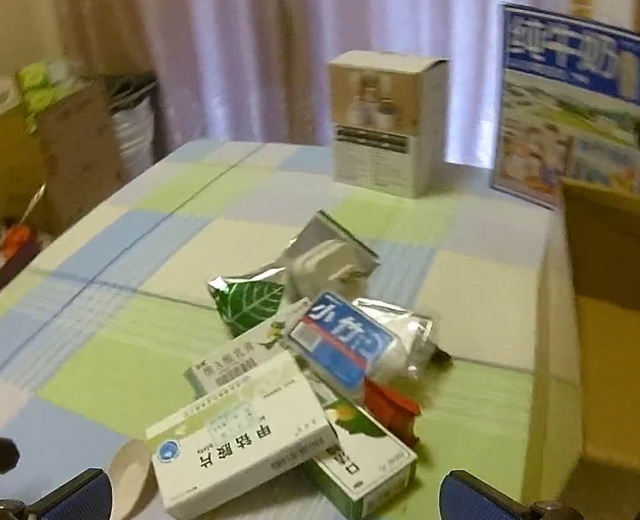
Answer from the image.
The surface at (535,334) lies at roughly 0.446 m from the camera.
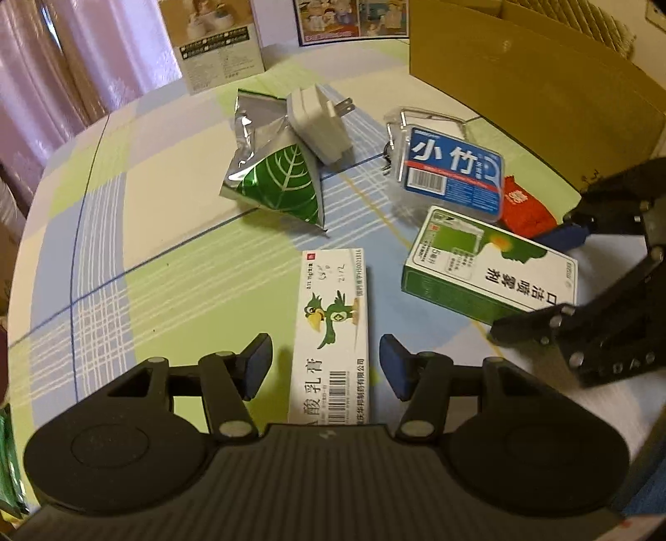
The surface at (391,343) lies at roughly 0.125 m from the camera.
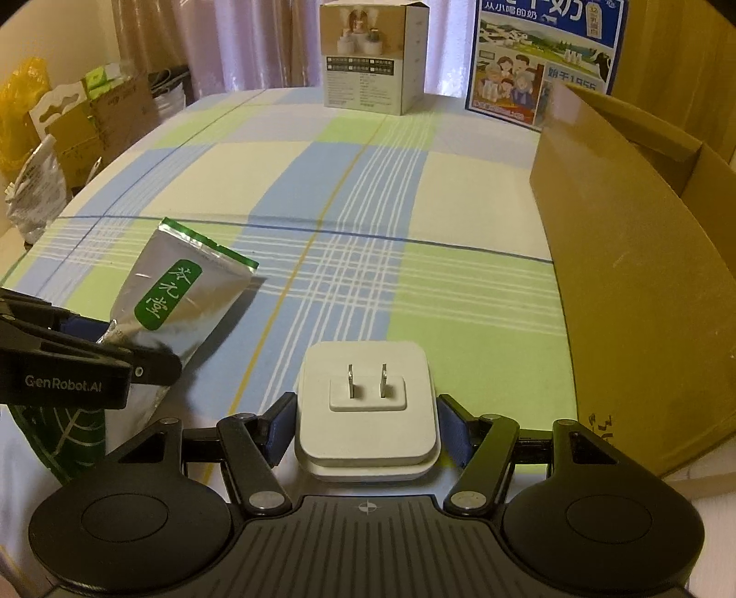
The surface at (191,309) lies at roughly 0.181 m from the camera.
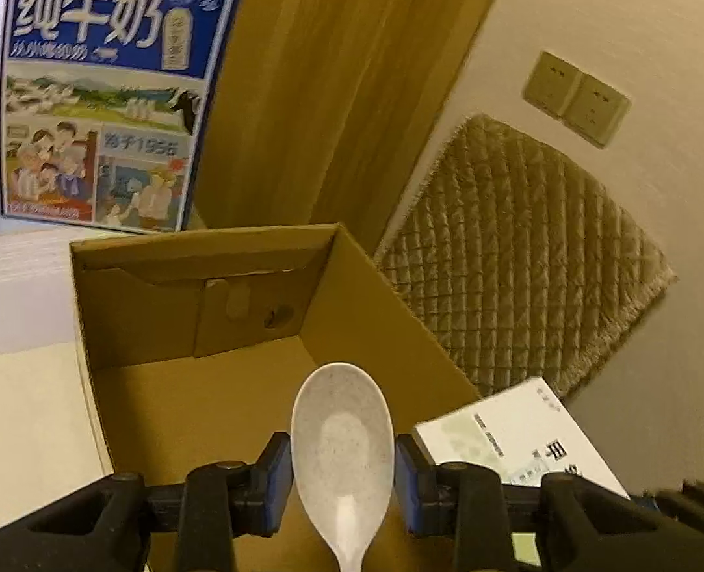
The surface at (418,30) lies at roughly 0.691 m from the camera.
